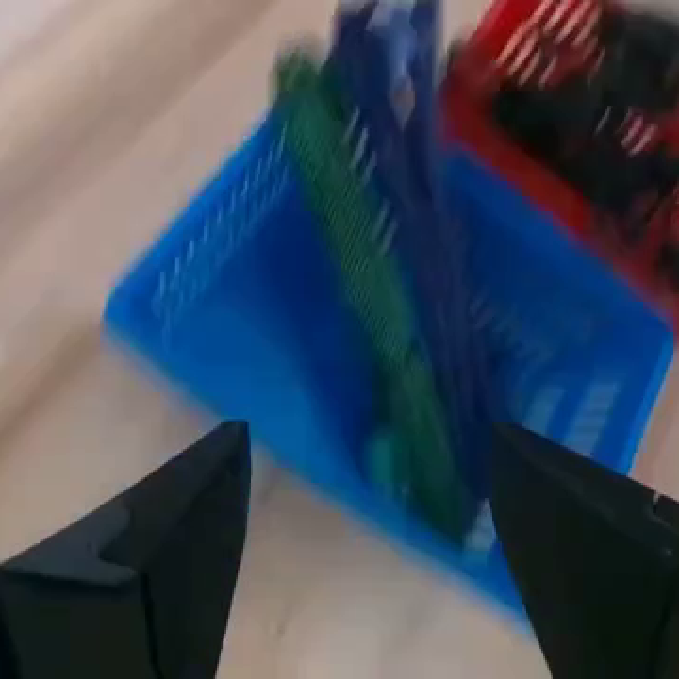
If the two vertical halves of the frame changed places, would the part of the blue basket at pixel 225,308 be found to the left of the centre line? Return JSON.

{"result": "no"}

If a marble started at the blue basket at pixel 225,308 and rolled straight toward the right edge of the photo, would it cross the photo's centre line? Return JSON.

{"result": "yes"}

